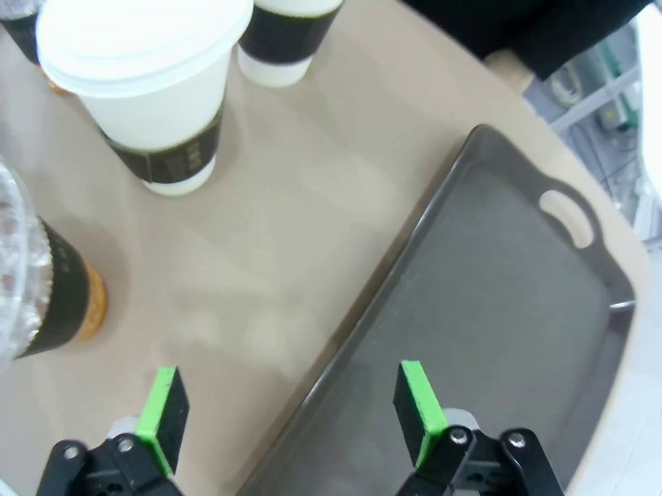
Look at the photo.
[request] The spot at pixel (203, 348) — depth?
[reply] The depth is 24.0cm.
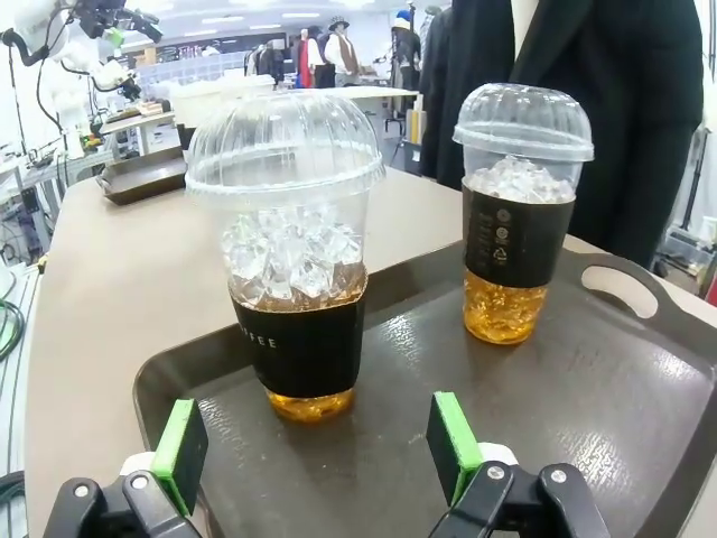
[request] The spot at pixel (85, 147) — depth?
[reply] The depth is 199.6cm.
